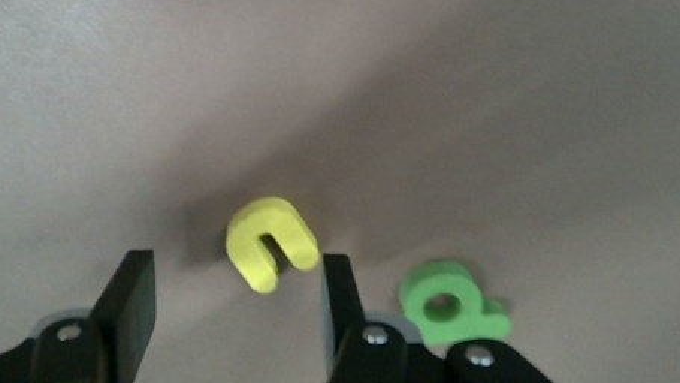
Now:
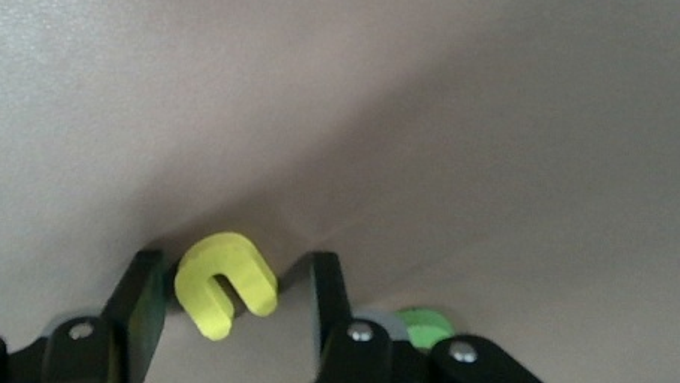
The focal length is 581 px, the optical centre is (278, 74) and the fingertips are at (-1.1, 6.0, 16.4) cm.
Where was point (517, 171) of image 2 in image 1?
[524, 130]
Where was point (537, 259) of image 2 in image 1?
[547, 210]
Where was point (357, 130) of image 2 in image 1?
[375, 97]
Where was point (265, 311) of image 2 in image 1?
[308, 266]
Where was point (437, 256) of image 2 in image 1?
[456, 211]
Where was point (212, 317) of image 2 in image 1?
[261, 274]
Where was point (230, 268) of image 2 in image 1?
[276, 229]
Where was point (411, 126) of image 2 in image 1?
[423, 92]
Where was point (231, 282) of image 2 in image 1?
[276, 241]
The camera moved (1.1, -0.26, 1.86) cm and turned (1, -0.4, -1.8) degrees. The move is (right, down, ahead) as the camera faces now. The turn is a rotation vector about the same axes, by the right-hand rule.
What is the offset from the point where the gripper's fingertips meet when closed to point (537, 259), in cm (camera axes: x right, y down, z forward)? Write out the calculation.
Same point in image 1: (547, 210)
Lens distortion: small
Without the rotation = (547, 210) rotated by (-1, 0.4, 1.8) degrees = (549, 230)
Shift in y = 230 − 259 = -29 px
Pixels from centre = 230 − 74 = 156 px
Depth = (focal length × move down − pixels from centre × move ahead) ÷ shift = (581 × (-0.26) − 156 × 1.86) ÷ (-29) = (-151.06 − 290.16) ÷ (-29) = -441.22 ÷ (-29) = 15.2 cm
Right of the camera = (x − centre x) × depth ÷ focal length = (537 − 278) × 15.2 ÷ 581 = 6.8 cm
Down from the camera = (y − centre y) × depth ÷ focal length = (259 − 74) × 15.2 ÷ 581 = 4.8 cm
From the fingertips = (right, down, depth) − fingertips = (6.8, 4.8, 15.2) − (-1.1, 6.0, 16.4) = (7.9, -1.2, -1.2) cm
Would the fingertips close on that exact spot? no
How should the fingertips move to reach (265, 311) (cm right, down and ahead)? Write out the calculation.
Same point in image 1: (308, 266)
Lens distortion: small
Without the rotation = (308, 266) rotated by (-1, 0.4, 1.8) degrees = (306, 278)
Shift in x = 306 − 265 = 41 px
Pixels from centre = 306 − 278 = 28 px
Depth = (focal length × move right − pixels from centre × move ahead) ÷ shift = (581 × 1.1 − 28 × 1.86) ÷ 41 = (639.1 − 52.08) ÷ 41 = 587.02 ÷ 41 = 14.3 cm
Right of the camera = (x − centre x) × depth ÷ focal length = (265 − 278) × 14.3 ÷ 581 = -0.3 cm
Down from the camera = (y − centre y) × depth ÷ focal length = (311 − 74) × 14.3 ÷ 581 = 5.8 cm
From the fingertips = (right, down, depth) − fingertips = (-0.3, 5.8, 14.3) − (-1.1, 6.0, 16.4) = (0.8, -0.2, -2.1) cm
Would the fingertips close on that exact spot? yes
